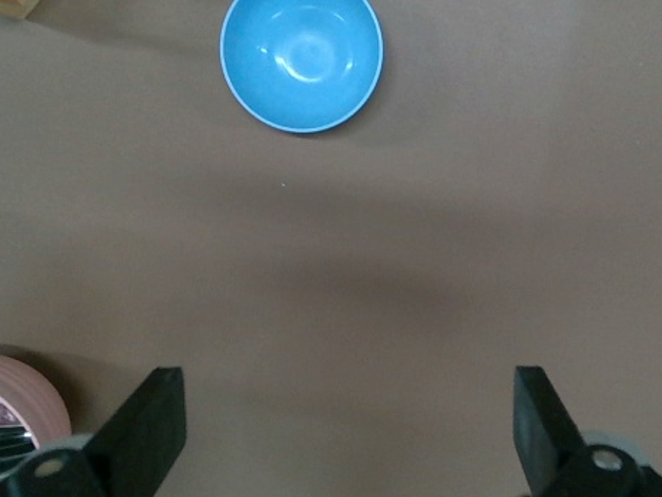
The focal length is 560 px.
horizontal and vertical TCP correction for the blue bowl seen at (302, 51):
left by 6.4cm, up by 13.6cm
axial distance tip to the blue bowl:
34.3cm
